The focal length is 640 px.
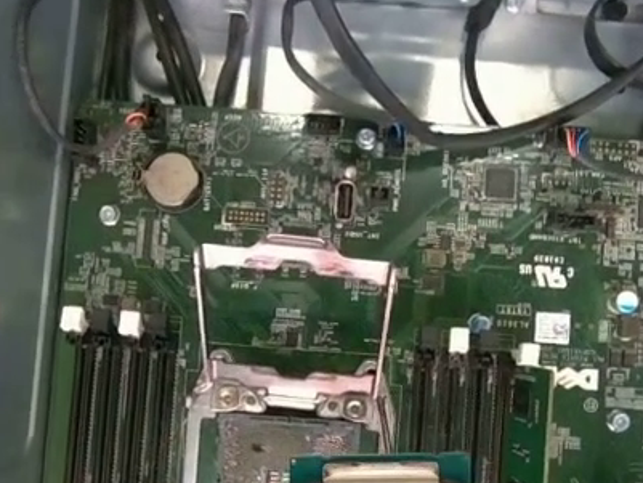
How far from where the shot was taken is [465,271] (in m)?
0.23

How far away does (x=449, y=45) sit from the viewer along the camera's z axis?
0.857 ft

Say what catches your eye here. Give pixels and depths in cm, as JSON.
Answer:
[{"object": "green motherboard", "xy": [544, 243], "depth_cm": 23.5}]

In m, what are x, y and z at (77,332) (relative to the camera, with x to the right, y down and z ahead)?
(-0.086, 0.032, 0.226)

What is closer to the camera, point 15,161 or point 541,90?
point 15,161

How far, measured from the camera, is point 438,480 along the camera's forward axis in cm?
15.4

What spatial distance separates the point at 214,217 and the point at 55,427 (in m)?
0.10

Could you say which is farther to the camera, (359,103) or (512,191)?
(359,103)

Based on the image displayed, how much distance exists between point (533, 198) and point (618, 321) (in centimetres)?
5.6

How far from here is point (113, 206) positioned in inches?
9.56

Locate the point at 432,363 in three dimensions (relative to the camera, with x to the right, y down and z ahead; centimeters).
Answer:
(4.0, 4.4, 22.5)

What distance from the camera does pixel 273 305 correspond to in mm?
236

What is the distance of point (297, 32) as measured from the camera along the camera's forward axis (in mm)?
266

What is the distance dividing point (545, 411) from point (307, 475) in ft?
0.28

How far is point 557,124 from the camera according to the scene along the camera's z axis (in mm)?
233

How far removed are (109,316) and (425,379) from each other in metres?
0.11

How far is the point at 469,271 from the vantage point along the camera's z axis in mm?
235

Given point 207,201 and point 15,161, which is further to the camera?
point 207,201
